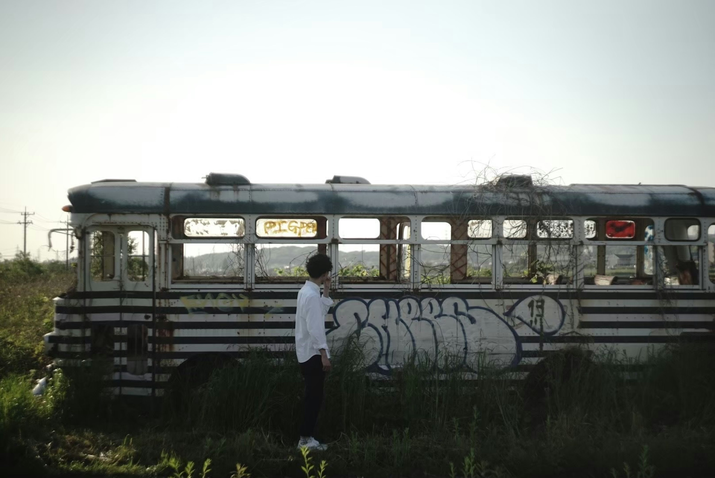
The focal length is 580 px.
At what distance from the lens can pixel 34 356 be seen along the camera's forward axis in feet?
36.0

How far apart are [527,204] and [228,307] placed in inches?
165

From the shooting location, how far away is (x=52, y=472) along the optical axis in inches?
216

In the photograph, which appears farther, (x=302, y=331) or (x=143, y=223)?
(x=143, y=223)

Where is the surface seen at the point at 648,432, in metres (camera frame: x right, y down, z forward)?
(3.26, 2.17, 6.50)

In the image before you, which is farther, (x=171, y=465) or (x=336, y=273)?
(x=336, y=273)

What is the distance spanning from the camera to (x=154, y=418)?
24.0 feet

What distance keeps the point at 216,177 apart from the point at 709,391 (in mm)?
6796

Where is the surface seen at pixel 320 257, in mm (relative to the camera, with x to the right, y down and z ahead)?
(-396, 201, 6215)

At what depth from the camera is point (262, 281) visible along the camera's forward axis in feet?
25.2

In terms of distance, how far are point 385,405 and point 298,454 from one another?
1474 millimetres

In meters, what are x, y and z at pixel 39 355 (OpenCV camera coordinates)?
(-6.05, 2.22, 11.03)

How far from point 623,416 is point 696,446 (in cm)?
102

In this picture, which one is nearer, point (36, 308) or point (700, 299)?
point (700, 299)

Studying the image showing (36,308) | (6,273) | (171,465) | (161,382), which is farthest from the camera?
(6,273)

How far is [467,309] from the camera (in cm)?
765

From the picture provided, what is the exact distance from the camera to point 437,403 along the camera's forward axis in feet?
22.4

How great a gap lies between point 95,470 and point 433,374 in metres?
3.91

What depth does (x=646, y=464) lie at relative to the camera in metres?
5.29

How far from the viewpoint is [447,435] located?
6.37 metres

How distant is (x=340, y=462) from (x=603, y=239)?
509 cm

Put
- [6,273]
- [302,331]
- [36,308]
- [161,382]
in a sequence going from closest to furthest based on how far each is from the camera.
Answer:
1. [302,331]
2. [161,382]
3. [36,308]
4. [6,273]

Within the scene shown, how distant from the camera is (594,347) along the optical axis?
775cm
